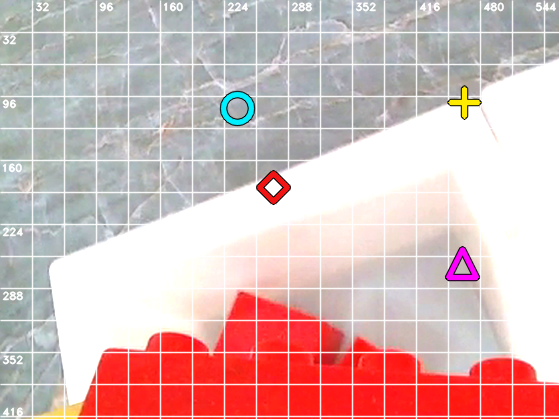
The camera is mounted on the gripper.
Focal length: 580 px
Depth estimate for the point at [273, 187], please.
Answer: about 0.150 m
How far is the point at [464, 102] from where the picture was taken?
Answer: about 0.141 m
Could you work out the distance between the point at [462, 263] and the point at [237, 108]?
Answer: about 0.116 m
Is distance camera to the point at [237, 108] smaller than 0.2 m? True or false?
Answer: false
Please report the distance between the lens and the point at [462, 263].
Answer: about 0.201 m
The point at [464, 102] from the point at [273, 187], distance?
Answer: about 0.052 m
